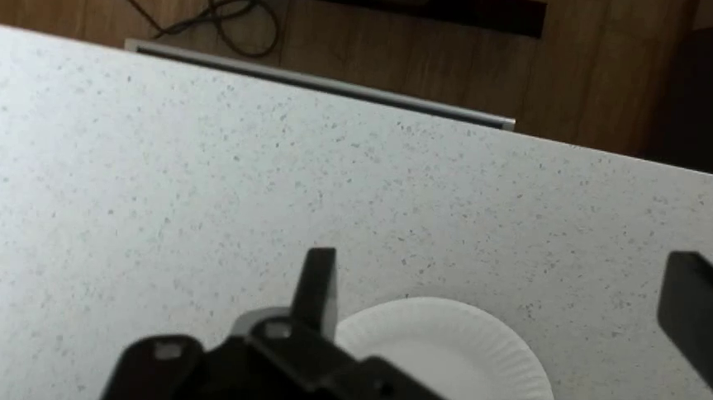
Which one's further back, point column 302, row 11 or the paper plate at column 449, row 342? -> point column 302, row 11
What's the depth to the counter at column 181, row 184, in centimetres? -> 45.7 centimetres
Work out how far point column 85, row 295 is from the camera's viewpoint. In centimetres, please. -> 46.8 centimetres
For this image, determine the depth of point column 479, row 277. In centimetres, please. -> 47.2 centimetres
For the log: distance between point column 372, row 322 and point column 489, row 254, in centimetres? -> 10.6 centimetres
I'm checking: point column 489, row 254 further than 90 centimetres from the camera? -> no
